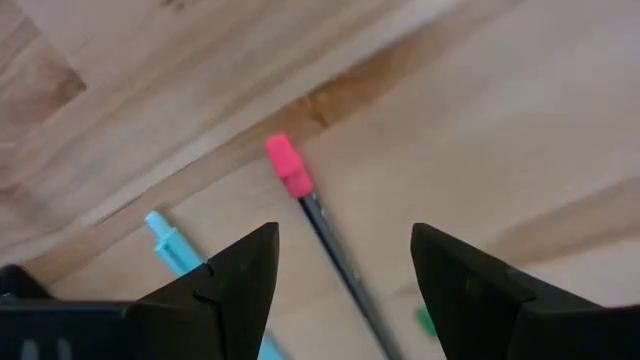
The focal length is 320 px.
1. Which of these is closer to the viewer: the surface at (287,339) or the black pencil at pixel (325,235)?
(A) the surface at (287,339)
(B) the black pencil at pixel (325,235)
B
2. please estimate depth for the surface at (475,150)
(A) 250 mm
(B) 69 mm
(C) 36 mm
(D) 131 mm
D
3. Say the depth of the surface at (466,273).
(A) 73 mm
(B) 35 mm
A
